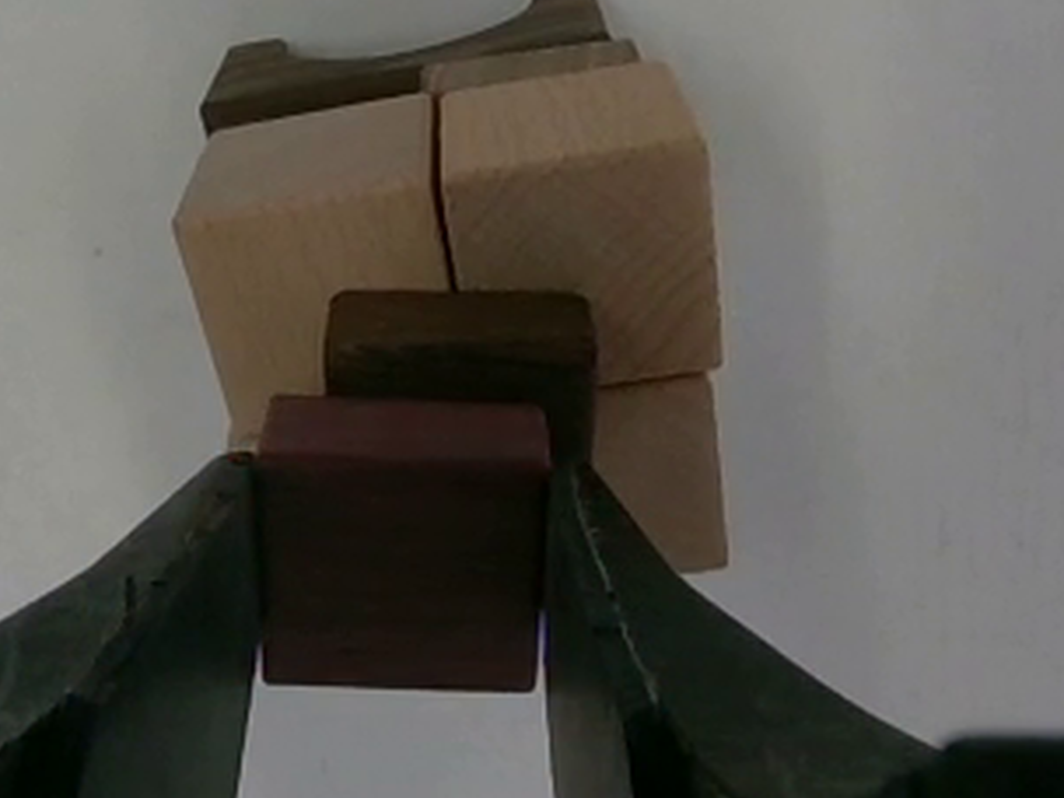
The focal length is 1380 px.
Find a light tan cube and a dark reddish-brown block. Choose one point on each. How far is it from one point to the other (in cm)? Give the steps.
Light tan cube: at (309, 208), depth ~ 15.8 cm
Dark reddish-brown block: at (404, 512), depth ~ 14.2 cm
Difference across the image ~ 3.5 cm
Depth difference = 15.8 - 14.2 = 1.6 cm
Total distance = sqrt(difference across the image**2 + depth difference**2) = sqrt(3.5**2 + 1.6**2) = 3.8 cm
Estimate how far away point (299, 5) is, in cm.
21.9
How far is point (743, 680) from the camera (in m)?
0.086
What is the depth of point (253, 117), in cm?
19.4
